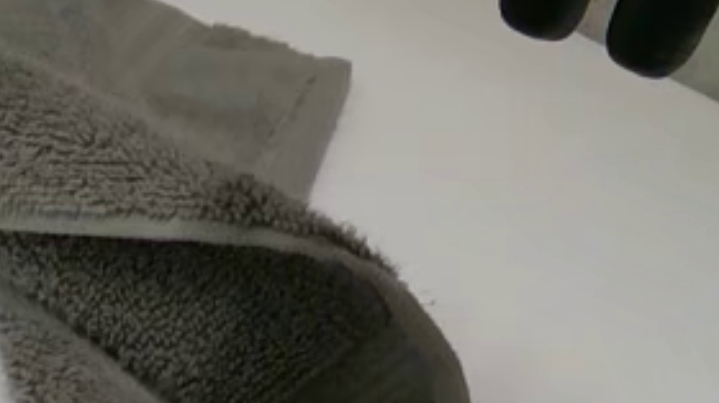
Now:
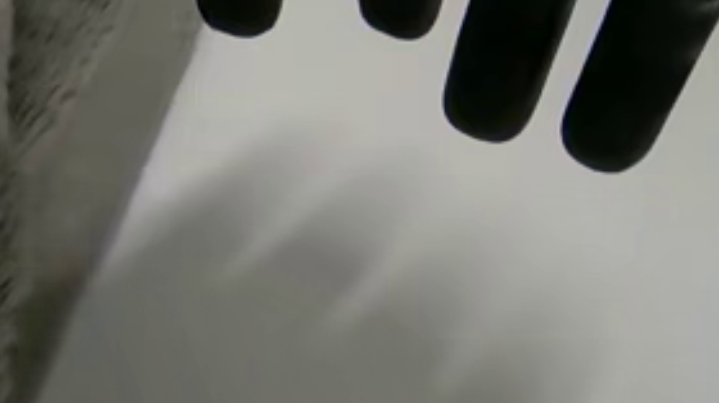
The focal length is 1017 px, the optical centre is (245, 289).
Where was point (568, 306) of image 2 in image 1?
out of view
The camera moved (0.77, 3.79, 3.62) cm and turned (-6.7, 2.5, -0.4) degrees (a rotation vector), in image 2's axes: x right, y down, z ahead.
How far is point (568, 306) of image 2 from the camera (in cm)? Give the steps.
In image 1: out of view, so can't triangulate
Depth ≈ 23.1 cm
